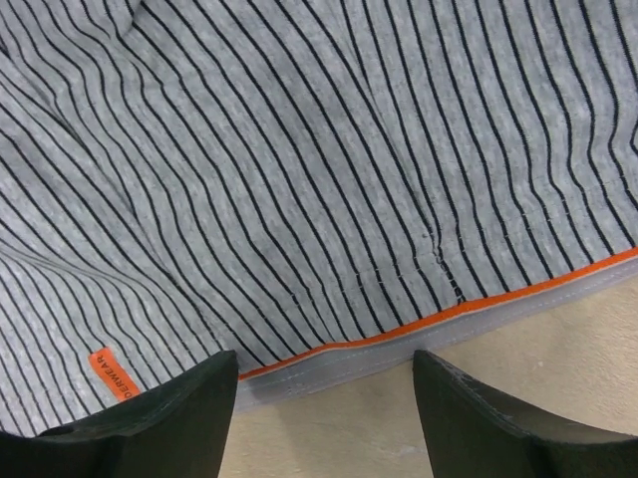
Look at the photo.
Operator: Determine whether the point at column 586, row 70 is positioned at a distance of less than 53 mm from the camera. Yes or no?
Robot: no
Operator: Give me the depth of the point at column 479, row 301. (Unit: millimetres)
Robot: 142
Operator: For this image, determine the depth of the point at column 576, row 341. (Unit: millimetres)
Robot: 141
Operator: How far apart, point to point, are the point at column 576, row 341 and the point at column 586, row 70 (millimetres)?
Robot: 86
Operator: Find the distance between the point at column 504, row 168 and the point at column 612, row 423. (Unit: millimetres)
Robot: 98
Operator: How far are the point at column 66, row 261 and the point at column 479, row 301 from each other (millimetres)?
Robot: 146
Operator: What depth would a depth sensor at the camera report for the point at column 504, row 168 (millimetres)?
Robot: 132
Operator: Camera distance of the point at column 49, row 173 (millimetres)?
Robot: 153
